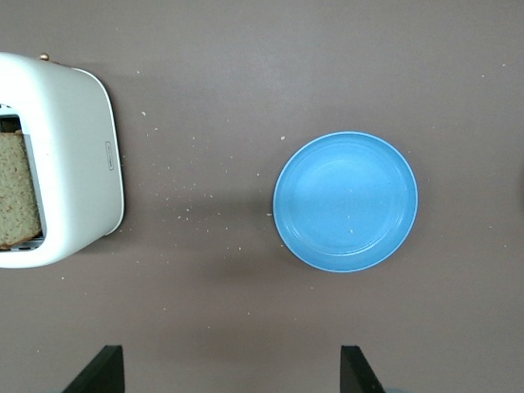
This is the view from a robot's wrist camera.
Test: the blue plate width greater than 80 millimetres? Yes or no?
yes
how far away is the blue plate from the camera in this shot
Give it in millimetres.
~521 millimetres
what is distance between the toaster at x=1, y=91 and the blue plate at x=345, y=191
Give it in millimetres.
~417 millimetres
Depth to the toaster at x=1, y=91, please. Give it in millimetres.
~350 millimetres
